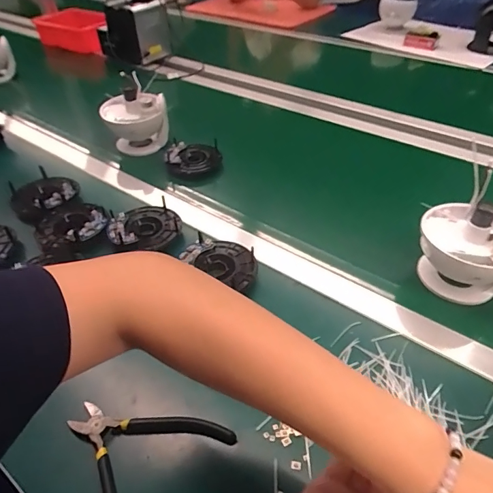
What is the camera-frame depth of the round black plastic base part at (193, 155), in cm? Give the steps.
Opposite edges: (164, 160), (222, 157)
Physical span across the view ≈ 10.3 cm
Span in the image = √((222 − 164)² + (160 − 157)²) = 58 px
Focal length ≈ 400 px
Distance from the camera = focal length × physical span / span in the image = 400 × 10.3 / 58 = 71.0 cm
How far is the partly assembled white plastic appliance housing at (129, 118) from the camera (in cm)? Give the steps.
Opposite edges: (109, 98), (162, 148)
Physical span across the view ≈ 13.7 cm
Span in the image = √((162 − 109)² + (148 − 98)²) = 73 px
Distance from the camera = focal length × physical span / span in the image = 400 × 13.7 / 73 = 75.1 cm
